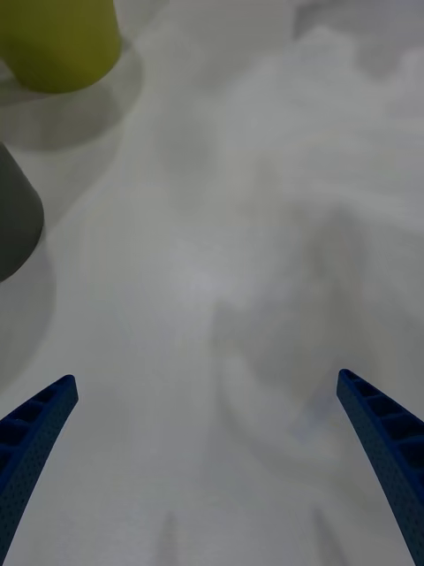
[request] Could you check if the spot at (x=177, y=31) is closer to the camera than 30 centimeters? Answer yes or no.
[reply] No.
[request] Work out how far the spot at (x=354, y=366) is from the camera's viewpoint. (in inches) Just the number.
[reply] 12.6
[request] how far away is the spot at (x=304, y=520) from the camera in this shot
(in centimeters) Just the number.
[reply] 28.0
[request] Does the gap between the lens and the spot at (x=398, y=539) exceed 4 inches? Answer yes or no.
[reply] Yes.
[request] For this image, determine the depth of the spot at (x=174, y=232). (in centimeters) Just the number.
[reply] 37.4
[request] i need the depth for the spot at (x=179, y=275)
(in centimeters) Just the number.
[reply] 35.7
